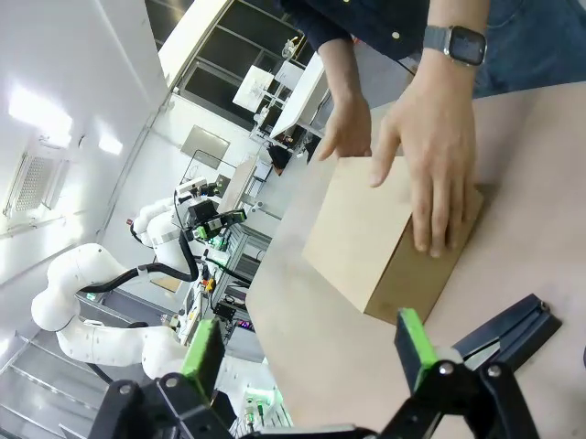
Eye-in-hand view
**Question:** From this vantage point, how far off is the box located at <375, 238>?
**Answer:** Its depth is about 0.4 m.

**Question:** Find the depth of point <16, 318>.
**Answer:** The camera is 2.7 m from point <16, 318>.

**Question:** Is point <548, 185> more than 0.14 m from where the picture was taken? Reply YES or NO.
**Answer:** YES

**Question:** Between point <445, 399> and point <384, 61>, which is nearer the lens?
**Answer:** Closer: point <445, 399>

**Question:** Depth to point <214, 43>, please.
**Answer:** The depth is 5.5 m.

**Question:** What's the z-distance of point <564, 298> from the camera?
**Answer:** The camera is 0.2 m from point <564, 298>.

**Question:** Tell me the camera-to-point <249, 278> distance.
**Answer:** About 2.3 m from the camera.

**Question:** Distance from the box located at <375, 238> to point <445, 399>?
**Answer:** It comes to 0.3 m.

